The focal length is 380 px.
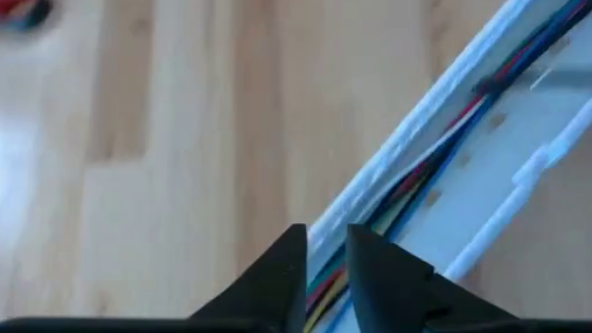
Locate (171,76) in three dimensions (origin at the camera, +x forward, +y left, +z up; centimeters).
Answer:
(24.9, 8.2, 5.9)

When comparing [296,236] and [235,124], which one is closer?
[296,236]

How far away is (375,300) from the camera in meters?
0.078

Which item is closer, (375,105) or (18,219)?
(375,105)

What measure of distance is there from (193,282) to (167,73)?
13.6 centimetres

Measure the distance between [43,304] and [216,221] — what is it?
121mm

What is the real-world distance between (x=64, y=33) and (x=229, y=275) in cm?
22.5

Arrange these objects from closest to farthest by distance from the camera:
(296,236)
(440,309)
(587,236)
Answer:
(440,309) < (296,236) < (587,236)

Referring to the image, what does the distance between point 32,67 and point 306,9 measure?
21.0 cm

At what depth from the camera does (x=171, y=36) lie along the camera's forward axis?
25.8 centimetres

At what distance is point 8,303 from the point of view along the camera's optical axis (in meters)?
0.230

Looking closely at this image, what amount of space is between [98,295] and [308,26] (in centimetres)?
20.5

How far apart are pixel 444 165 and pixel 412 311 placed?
0.139 metres

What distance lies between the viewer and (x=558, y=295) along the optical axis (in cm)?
16.9

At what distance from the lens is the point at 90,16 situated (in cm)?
28.1

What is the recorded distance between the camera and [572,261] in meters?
0.171

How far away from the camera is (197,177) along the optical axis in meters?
0.225

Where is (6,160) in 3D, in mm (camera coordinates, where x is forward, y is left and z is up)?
(261, 205, 4)

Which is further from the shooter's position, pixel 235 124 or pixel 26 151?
pixel 26 151

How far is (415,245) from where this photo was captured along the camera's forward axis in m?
0.183

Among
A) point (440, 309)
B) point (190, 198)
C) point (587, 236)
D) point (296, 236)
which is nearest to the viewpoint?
point (440, 309)

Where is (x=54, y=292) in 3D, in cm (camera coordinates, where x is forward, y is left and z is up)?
(22.5, 14.8, -7.7)

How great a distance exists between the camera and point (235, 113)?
0.758ft
